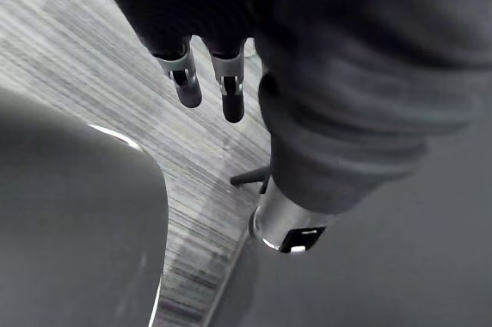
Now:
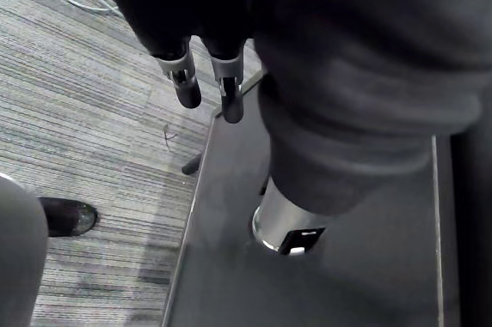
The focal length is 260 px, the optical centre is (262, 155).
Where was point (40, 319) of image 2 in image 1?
hidden
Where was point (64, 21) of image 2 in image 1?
hidden
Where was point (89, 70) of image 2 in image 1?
hidden
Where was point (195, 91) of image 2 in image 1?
on the gripper
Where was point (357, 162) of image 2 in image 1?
on the gripper
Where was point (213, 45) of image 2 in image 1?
on the gripper
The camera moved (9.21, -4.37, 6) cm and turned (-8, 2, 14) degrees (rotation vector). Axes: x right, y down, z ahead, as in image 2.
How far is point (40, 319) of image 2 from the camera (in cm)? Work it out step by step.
Match in image 1: hidden, so can't triangulate
Depth ≈ 45.6 cm
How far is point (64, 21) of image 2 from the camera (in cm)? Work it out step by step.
Match in image 1: hidden, so can't triangulate
Depth ≈ 55.9 cm
